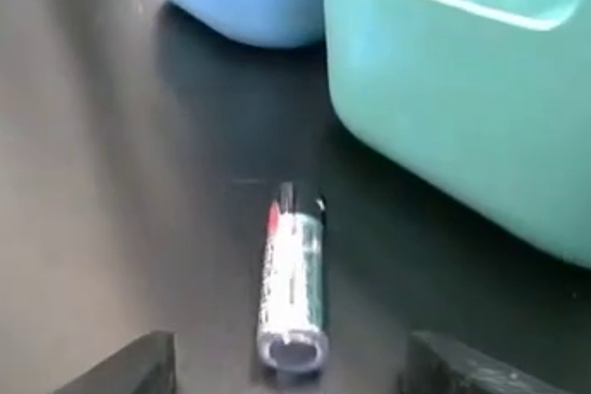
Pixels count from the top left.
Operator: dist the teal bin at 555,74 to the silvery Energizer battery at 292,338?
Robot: 57 mm.
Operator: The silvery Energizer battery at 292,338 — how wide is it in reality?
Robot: 11 mm.
